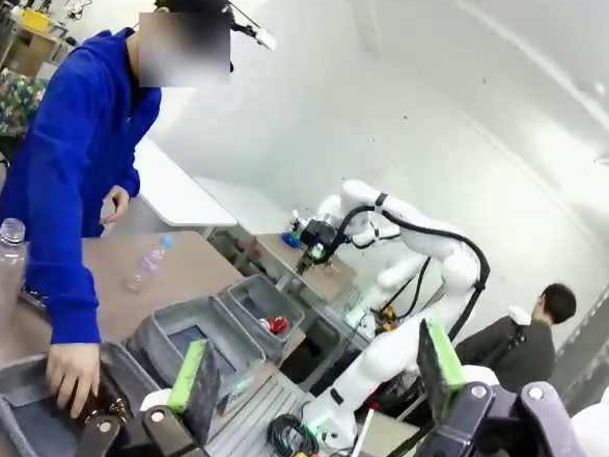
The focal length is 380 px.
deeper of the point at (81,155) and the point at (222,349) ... The point at (222,349).
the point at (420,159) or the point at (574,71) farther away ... The point at (420,159).
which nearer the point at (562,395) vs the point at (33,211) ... The point at (33,211).
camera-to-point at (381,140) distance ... 3.5 metres.
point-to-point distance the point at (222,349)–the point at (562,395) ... 3.3 metres.
